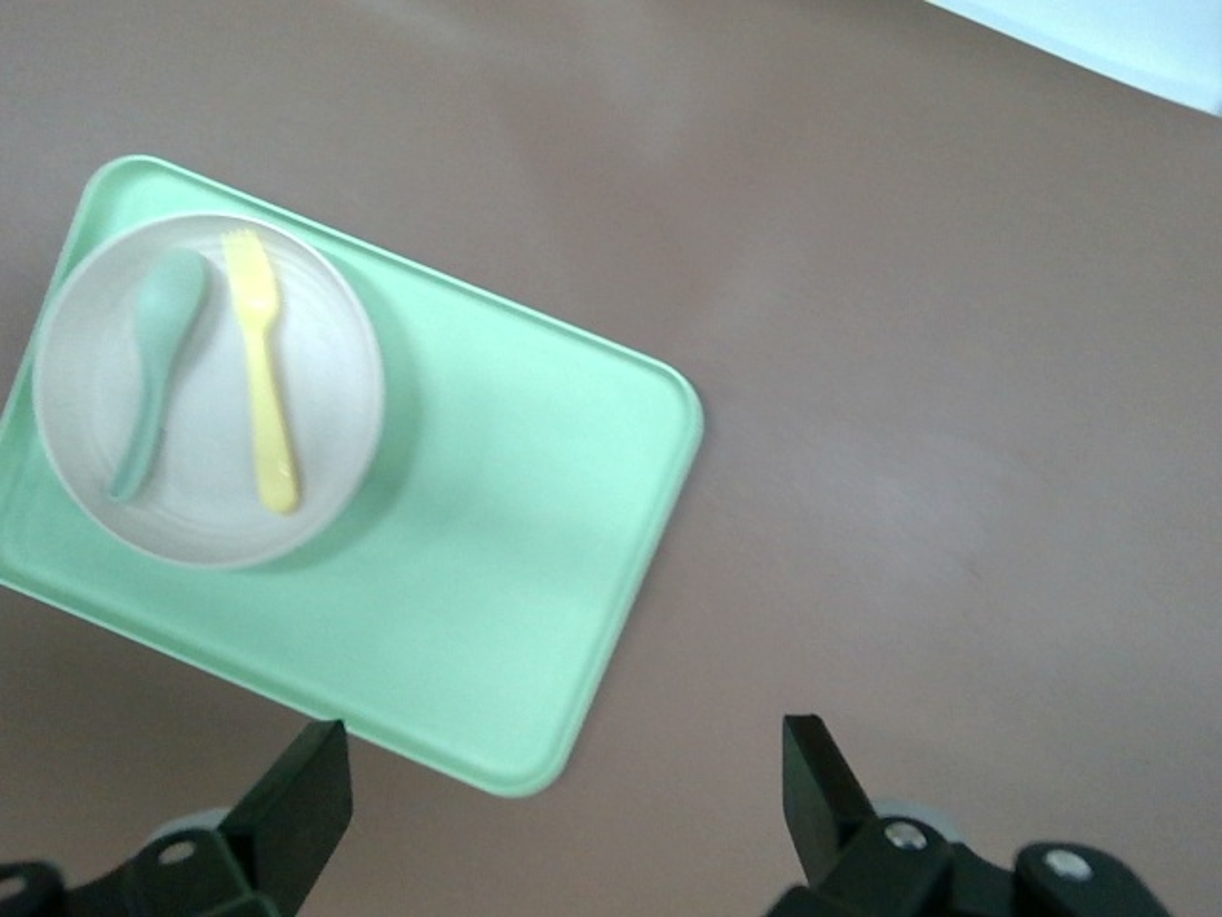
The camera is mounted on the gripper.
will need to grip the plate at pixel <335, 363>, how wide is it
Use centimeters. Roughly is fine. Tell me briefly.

Width-wise, the plate at pixel <335, 363> comes in at 19 centimeters.

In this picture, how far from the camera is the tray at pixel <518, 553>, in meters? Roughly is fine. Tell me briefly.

The tray at pixel <518, 553> lies at roughly 0.42 meters from the camera.

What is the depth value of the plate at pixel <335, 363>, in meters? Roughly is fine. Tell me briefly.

Measured from the camera, the plate at pixel <335, 363> is 0.42 meters away.

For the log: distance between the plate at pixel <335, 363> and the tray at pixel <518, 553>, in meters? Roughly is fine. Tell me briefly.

From the plate at pixel <335, 363> to the tray at pixel <518, 553> it is 0.15 meters.

